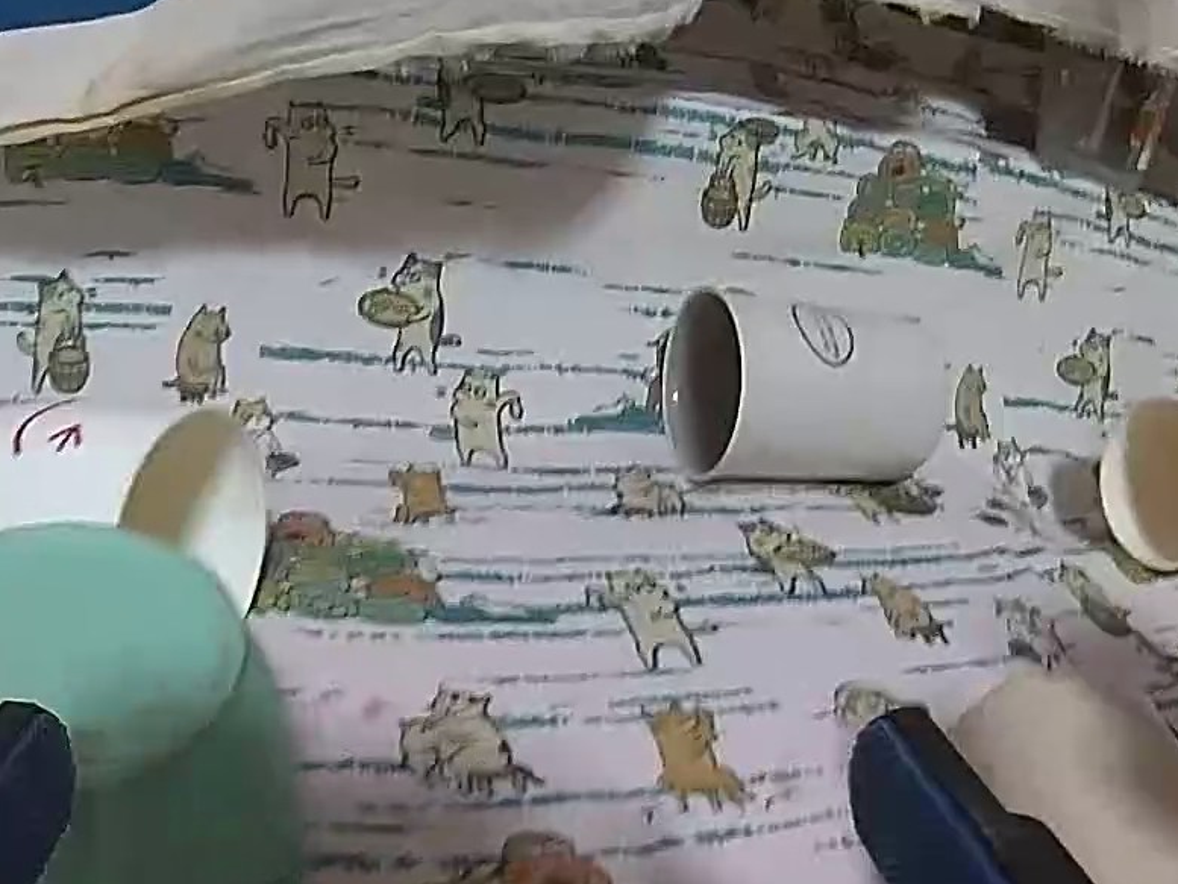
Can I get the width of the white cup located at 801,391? ~0.075 metres
